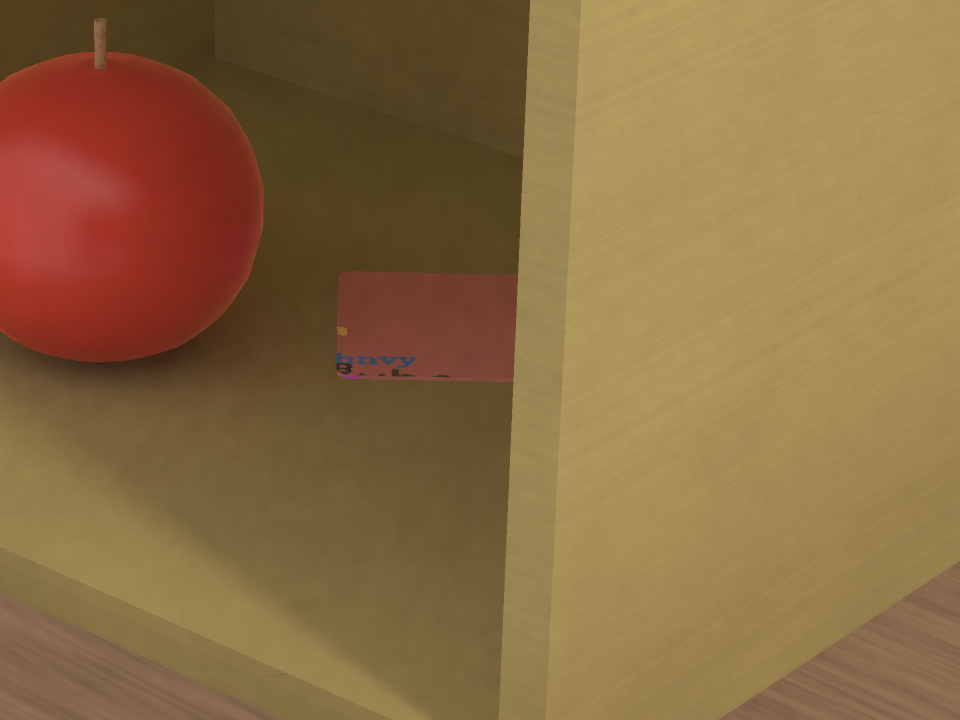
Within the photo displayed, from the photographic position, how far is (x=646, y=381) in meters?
0.624

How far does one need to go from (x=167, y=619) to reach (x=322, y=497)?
2.25 inches

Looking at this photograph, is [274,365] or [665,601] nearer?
[665,601]

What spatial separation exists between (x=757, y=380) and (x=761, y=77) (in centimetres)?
5.8

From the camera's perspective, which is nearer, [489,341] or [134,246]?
[134,246]

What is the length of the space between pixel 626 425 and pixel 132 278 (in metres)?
0.160

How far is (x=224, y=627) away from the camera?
68.2 cm

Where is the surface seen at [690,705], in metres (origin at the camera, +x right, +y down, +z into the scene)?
(0.037, 0.061, 0.668)

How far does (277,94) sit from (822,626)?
280mm

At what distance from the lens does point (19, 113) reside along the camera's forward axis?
0.755m

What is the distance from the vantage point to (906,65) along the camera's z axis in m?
0.662

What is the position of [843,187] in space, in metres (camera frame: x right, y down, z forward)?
(0.064, -0.030, 0.657)

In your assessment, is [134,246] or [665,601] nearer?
[665,601]

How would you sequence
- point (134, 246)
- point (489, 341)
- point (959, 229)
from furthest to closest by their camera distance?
1. point (489, 341)
2. point (134, 246)
3. point (959, 229)

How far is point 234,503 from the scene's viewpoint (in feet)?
2.383

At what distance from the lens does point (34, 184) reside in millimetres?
747

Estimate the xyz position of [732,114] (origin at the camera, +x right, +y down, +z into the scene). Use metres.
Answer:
(0.042, -0.041, 0.621)

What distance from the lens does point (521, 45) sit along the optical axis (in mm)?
884

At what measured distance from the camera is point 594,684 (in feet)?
2.096

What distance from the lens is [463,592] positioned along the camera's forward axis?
0.697m

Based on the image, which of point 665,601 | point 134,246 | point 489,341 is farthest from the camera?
point 489,341
